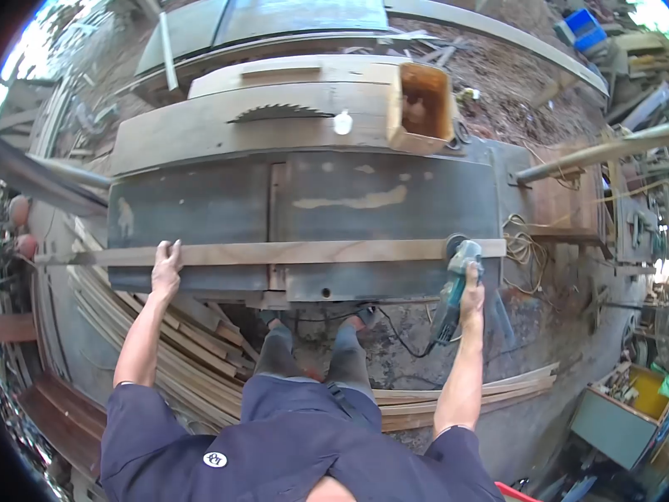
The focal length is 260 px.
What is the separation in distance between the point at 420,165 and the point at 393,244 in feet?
0.739

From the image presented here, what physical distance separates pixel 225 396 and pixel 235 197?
4.221 feet

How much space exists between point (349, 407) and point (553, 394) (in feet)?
7.652

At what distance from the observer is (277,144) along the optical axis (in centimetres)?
58.0

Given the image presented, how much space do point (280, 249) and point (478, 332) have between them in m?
0.476

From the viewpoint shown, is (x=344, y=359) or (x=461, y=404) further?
(x=344, y=359)

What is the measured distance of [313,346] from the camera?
1369 millimetres

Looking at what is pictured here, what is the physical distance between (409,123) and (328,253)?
371 millimetres

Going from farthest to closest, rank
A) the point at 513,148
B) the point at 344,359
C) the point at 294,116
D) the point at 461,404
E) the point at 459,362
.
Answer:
1. the point at 513,148
2. the point at 344,359
3. the point at 294,116
4. the point at 459,362
5. the point at 461,404

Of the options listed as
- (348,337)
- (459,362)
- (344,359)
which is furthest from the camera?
(348,337)

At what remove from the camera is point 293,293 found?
2.004ft

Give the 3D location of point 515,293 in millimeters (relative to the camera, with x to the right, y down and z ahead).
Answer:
(1213, 294, 1409)

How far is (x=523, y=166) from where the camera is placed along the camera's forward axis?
1.402 metres

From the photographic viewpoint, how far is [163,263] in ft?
1.707

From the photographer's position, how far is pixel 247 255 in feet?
1.935

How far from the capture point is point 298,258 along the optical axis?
23.42 inches

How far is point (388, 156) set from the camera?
2.003 ft

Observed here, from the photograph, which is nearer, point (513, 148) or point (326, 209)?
point (326, 209)

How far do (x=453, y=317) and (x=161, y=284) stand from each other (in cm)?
65.8

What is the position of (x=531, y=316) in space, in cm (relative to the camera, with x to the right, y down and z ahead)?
(142.6, 49.0, 142.7)

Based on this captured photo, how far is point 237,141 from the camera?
562 millimetres

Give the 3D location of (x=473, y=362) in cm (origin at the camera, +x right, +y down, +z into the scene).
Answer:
(27.1, 22.4, 42.0)

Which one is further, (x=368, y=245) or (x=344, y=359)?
(x=344, y=359)
